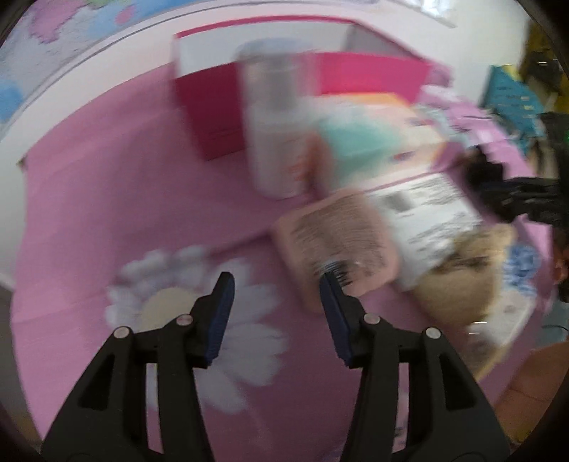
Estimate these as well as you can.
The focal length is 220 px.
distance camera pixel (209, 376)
Around 0.097 m
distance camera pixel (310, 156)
Around 0.137 m
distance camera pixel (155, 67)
Around 0.225 m
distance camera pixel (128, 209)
Around 0.156 m
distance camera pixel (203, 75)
Around 0.118 m
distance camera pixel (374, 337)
Around 0.060 m
